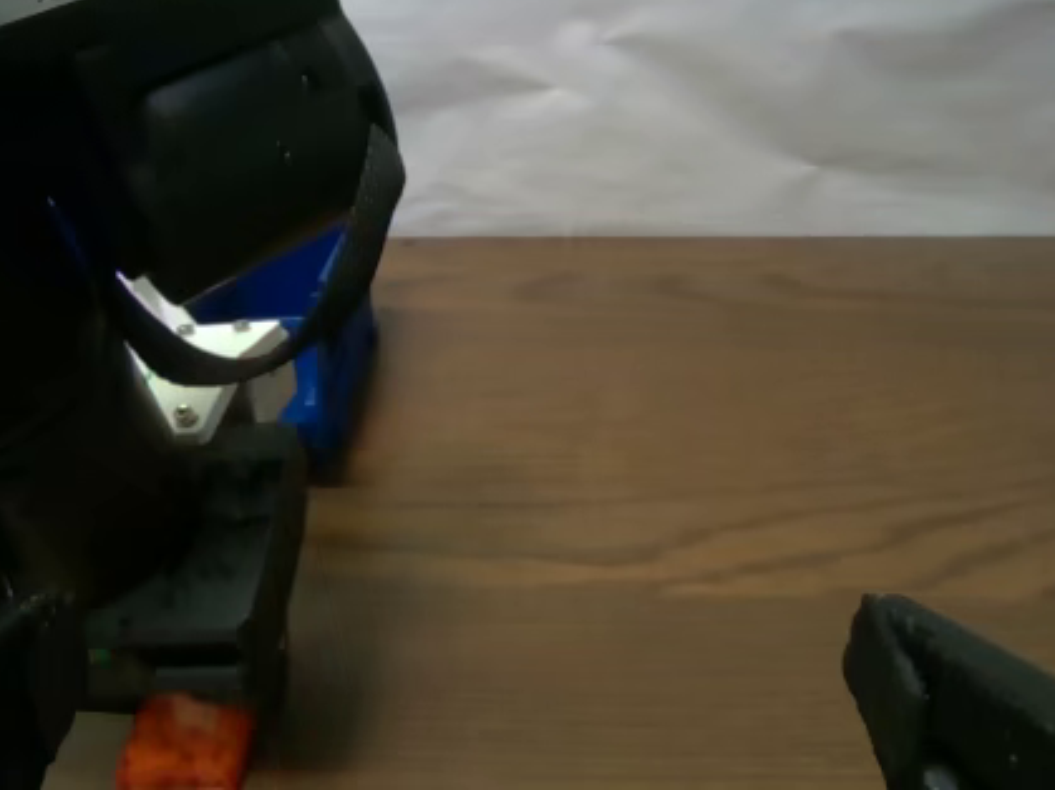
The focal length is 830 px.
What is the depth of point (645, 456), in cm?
38.9
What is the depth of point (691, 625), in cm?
30.4
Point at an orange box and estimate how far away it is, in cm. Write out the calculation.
Pixel: (190, 745)
Edge pixels: (127, 742), (250, 742)
Size in pixels = 250 − 127 = 123 px
Physical size ≈ 3.6 cm
Depth = focal length × physical size / size in pixels = 830 × 3.6 / 123 = 24.3 cm
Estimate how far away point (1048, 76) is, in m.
0.53
